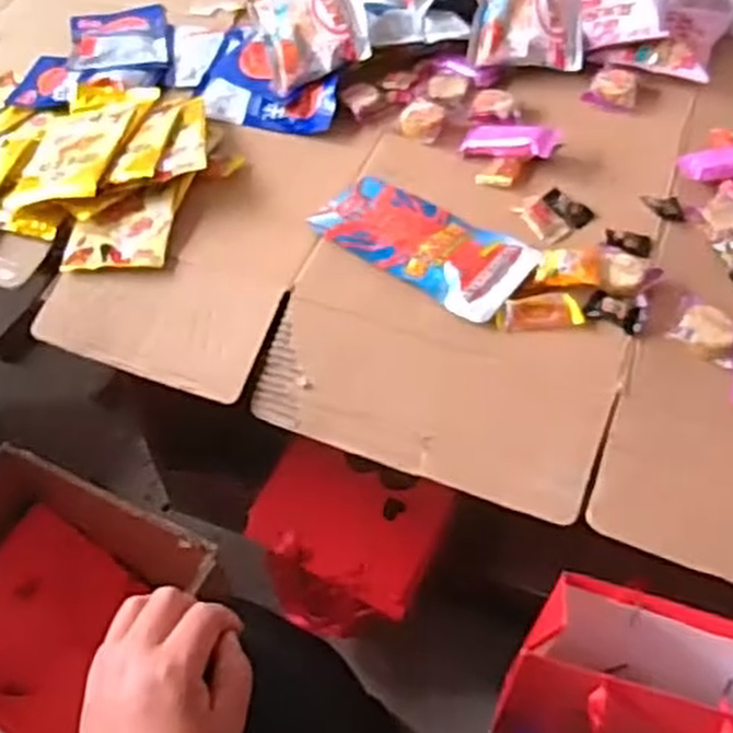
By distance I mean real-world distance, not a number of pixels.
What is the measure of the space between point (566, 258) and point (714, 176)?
7.87 inches

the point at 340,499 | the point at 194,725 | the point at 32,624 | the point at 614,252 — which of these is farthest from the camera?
the point at 340,499

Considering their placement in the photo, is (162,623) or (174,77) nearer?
(162,623)

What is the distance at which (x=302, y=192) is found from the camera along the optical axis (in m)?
0.83

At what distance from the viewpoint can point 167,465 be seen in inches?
41.63

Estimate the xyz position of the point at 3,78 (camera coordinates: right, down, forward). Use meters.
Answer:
(-0.436, -0.346, 0.970)

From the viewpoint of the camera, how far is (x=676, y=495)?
66.4 cm

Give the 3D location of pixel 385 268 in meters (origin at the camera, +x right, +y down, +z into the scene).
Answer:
(0.016, -0.087, 0.763)

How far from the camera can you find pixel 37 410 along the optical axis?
4.098 ft

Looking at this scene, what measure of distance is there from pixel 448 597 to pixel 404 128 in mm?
523

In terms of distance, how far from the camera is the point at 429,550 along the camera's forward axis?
96.6 cm

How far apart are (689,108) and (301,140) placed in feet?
1.31

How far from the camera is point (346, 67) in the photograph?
2.969 ft

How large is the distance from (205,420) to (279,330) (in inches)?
13.24

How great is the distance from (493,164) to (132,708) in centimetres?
57.9

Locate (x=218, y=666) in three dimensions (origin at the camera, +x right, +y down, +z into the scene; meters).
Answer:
(-0.089, 0.176, 0.524)

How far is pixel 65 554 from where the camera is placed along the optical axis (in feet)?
3.07

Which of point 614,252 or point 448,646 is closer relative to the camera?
point 614,252

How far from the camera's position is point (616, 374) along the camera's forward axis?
70.7 centimetres

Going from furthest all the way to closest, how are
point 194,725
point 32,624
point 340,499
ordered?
point 340,499 > point 32,624 > point 194,725

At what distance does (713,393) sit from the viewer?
0.70 m

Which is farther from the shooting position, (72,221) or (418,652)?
(418,652)

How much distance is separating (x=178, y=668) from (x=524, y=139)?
58.3 cm
